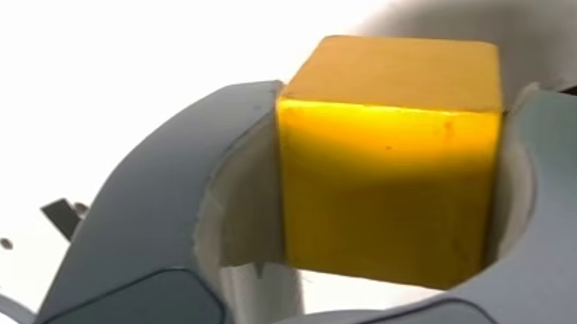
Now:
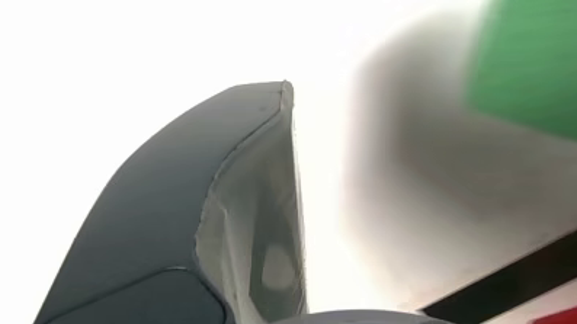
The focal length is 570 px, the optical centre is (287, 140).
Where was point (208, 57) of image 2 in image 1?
out of view
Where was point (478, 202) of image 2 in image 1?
[503, 39]
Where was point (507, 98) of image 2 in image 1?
out of view
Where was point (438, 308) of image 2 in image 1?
hidden
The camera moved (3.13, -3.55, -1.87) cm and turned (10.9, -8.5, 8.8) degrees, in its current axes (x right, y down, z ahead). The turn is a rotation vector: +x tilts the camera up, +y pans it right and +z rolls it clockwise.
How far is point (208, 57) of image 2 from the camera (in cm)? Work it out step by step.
Match in image 1: out of view, so can't triangulate
Estimated depth ~ 22.1 cm
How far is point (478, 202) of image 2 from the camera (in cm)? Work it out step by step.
Match in image 1: (503, 39)
Lens distortion: small
Corrected for the turn = (503, 39) rotated by (-10.9, 8.5, -8.8) degrees = (589, 105)
Parallax in x = 589 - 478 = 111 px
Pixels from centre = 589 - 287 = 302 px
Depth = (focal length * move right - pixels from centre * move ahead) / parallax = (570 * 3.13 - 302 * (-1.87)) / 111 = (1784.1 - (-564.74)) / 111 = 2348.84 / 111 = 21.2 cm
